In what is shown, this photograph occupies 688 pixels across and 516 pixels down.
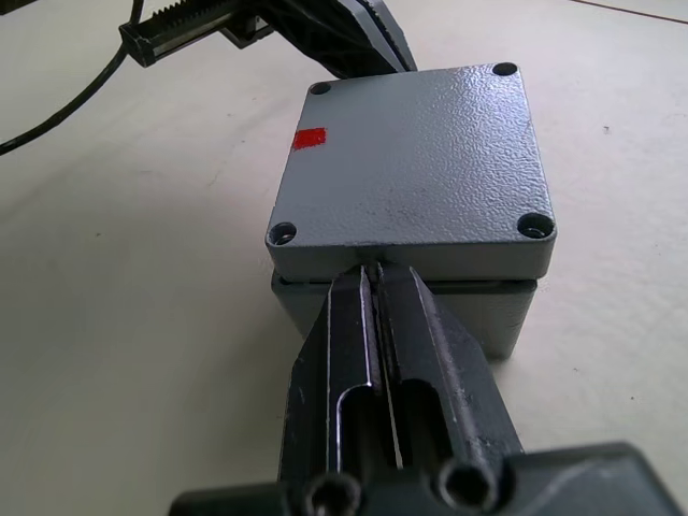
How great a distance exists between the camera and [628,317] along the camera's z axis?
0.147 meters

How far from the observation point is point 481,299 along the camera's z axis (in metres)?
0.109

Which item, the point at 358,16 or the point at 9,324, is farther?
the point at 9,324

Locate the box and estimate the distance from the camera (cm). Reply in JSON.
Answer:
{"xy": [505, 312], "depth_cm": 11.4}

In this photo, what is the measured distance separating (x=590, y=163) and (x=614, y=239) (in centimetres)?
4.3

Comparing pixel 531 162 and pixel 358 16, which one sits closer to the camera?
pixel 531 162

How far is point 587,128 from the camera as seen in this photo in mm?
205

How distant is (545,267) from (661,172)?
0.135m

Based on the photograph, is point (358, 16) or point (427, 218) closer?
point (427, 218)

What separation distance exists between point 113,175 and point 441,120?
0.209 meters

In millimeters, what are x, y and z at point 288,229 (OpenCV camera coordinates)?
(-15, -7, 109)

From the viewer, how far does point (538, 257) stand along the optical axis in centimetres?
9.4

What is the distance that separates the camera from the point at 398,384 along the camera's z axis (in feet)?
0.206

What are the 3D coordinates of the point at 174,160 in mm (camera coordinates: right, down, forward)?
(-101, -56, 248)

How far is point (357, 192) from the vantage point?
4.31 inches

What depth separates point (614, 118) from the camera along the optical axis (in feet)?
0.683

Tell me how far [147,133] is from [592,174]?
25.3cm

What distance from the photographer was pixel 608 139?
0.654 feet
